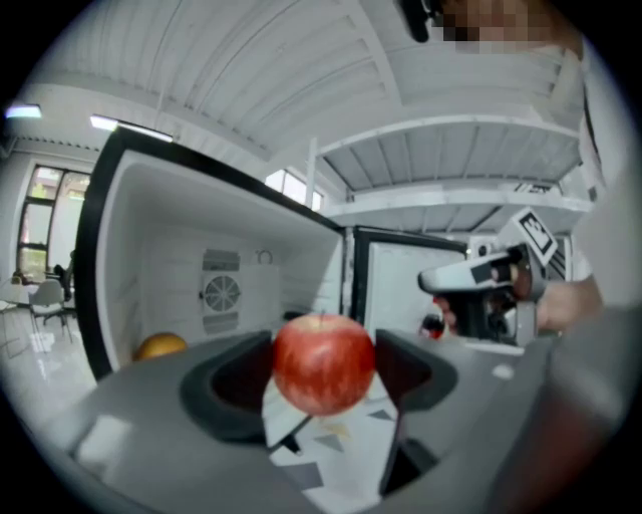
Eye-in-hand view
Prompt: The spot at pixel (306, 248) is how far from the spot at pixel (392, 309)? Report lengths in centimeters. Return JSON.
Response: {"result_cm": 27.0}

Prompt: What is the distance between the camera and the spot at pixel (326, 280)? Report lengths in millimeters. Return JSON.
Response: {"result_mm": 360}

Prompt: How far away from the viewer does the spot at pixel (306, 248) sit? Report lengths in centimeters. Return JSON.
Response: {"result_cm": 39.7}

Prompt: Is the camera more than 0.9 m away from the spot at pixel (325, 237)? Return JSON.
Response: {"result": false}

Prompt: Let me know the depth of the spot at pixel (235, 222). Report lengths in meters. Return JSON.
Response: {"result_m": 0.238}

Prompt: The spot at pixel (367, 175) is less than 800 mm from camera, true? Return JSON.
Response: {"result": false}

